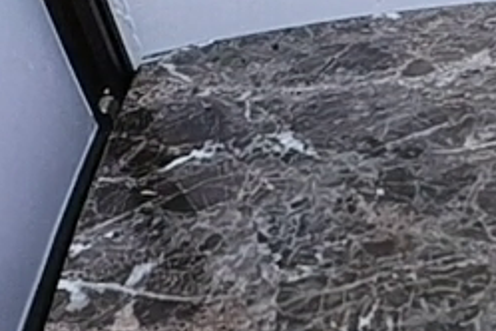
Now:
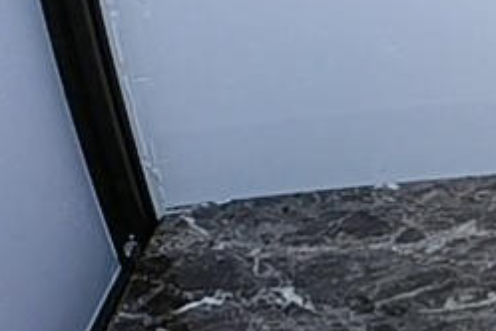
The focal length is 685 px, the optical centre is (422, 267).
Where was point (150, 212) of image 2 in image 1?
[125, 63]
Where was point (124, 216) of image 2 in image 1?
[97, 70]
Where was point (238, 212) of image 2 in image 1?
[222, 53]
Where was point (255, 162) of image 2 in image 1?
out of view
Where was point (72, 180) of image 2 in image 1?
[37, 38]
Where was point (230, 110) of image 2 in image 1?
out of view
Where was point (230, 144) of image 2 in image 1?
out of view
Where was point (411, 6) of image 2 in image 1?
out of view
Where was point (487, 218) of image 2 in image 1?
out of view
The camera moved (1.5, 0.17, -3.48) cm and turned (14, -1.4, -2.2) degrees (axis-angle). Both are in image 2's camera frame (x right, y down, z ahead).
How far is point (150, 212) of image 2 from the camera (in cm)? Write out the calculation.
In image 1: (125, 63)
Lens distortion: too large to triangulate
Depth by eye ≈ 45.7 cm
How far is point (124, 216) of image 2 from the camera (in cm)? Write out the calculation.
In image 1: (97, 70)
Lens distortion: too large to triangulate
Depth by eye ≈ 43.6 cm
